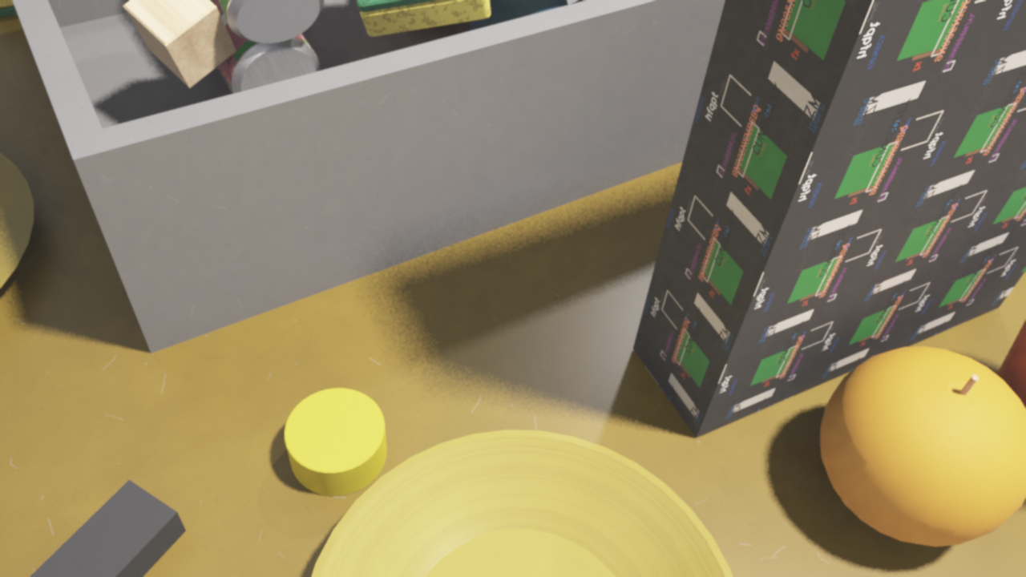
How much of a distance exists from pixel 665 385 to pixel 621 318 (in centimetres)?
4.8

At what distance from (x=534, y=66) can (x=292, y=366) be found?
182 millimetres

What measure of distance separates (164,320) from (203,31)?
0.528 ft

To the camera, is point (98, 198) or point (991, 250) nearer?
point (98, 198)

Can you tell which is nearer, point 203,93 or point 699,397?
point 699,397

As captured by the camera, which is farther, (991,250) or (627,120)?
(627,120)

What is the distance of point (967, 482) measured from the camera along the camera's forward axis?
333 mm

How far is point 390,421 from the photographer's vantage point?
0.409 metres

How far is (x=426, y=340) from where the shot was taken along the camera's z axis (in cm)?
44.0

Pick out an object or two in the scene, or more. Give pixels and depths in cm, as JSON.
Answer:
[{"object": "block", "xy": [183, 34], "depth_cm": 46.3}]

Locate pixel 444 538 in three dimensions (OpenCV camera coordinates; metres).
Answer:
(-0.028, 0.102, 0.366)

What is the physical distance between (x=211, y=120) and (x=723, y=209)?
202 millimetres

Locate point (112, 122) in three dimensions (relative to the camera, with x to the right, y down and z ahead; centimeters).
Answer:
(-23.6, -9.8, 52.8)

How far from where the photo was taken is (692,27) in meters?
0.461

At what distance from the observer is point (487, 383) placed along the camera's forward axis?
0.426 m

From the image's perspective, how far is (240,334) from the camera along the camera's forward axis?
43.6cm

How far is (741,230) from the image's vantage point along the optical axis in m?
0.330

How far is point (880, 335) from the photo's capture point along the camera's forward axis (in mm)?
426
